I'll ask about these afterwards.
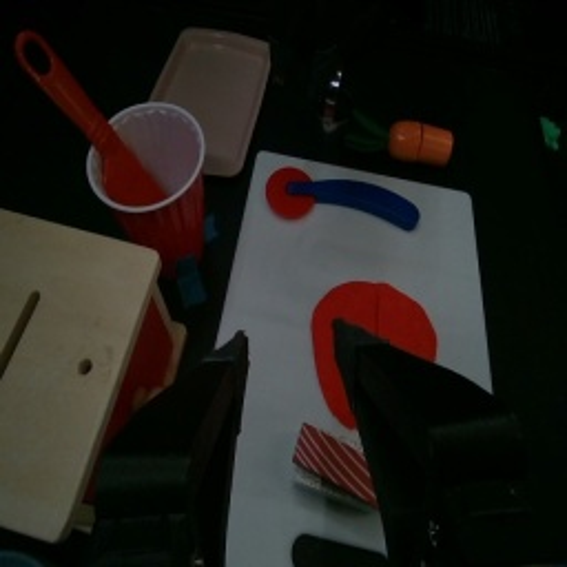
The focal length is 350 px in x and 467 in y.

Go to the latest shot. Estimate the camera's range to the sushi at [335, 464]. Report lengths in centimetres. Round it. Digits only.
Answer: 27
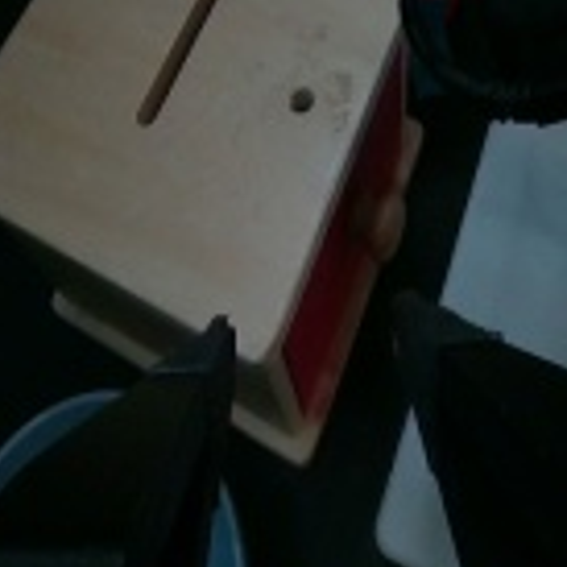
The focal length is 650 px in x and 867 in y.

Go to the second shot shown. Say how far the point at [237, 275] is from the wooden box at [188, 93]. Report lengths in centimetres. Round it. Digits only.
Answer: 6
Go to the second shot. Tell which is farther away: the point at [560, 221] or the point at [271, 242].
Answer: point at [560, 221]
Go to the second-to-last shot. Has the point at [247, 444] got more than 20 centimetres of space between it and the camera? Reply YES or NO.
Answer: YES
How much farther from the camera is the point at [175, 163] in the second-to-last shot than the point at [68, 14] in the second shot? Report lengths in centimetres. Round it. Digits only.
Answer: 9
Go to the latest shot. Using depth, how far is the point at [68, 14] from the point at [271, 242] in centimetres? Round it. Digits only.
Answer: 12
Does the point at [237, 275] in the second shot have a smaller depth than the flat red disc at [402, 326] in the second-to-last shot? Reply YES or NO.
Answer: YES
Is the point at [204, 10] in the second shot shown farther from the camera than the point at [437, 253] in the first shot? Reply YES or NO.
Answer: NO
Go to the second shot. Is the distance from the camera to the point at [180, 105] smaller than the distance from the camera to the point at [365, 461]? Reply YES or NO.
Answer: YES
